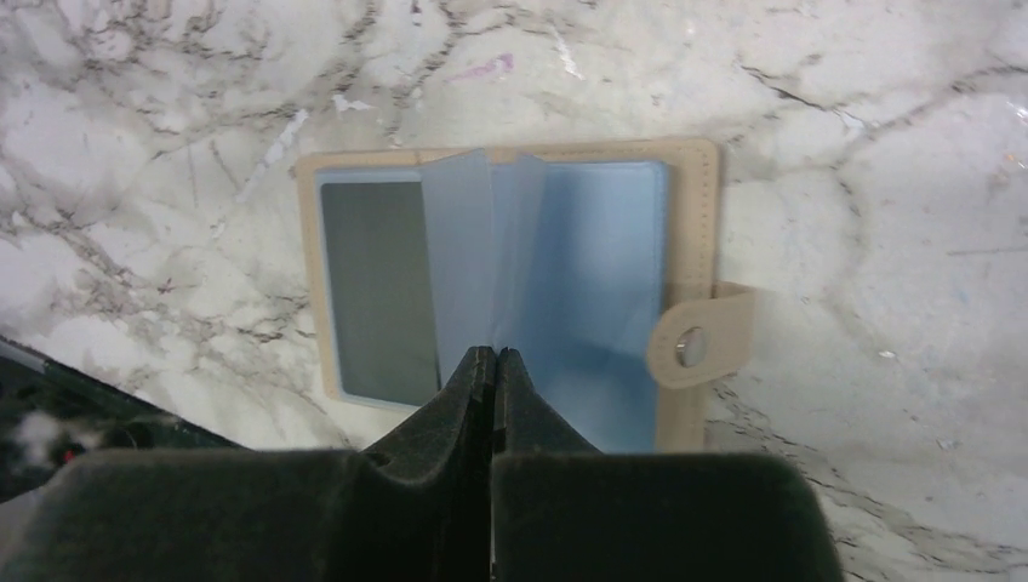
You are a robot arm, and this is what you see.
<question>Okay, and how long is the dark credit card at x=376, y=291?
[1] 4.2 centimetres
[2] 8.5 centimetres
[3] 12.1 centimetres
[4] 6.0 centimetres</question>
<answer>2</answer>
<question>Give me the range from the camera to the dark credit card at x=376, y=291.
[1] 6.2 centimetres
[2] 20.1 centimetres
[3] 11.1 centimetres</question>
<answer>2</answer>
